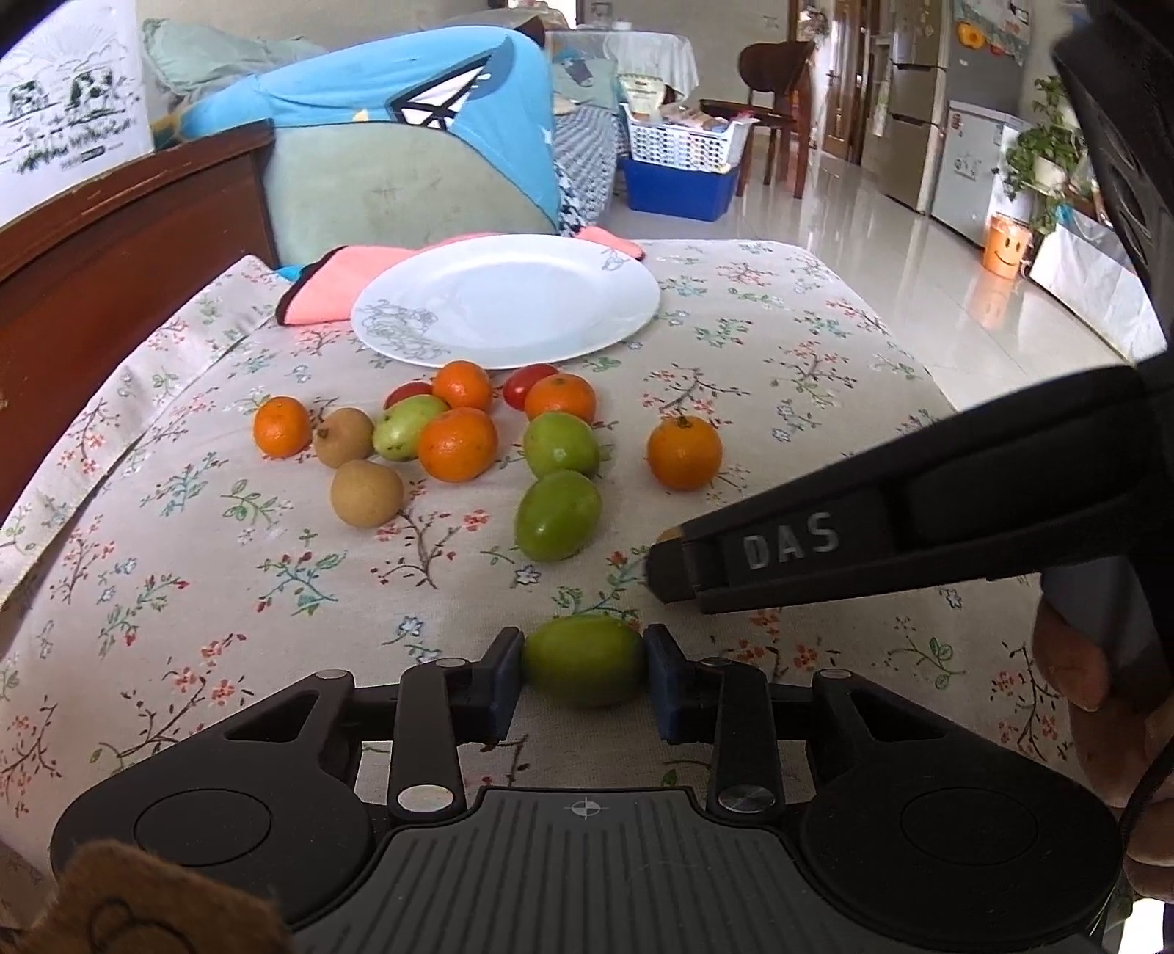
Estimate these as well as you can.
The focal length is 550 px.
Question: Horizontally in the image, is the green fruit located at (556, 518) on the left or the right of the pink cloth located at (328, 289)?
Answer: right

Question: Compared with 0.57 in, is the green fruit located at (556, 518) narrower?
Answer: No

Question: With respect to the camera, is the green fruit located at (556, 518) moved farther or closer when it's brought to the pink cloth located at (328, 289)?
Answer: farther

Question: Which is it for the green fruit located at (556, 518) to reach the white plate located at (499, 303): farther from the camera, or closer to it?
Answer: farther

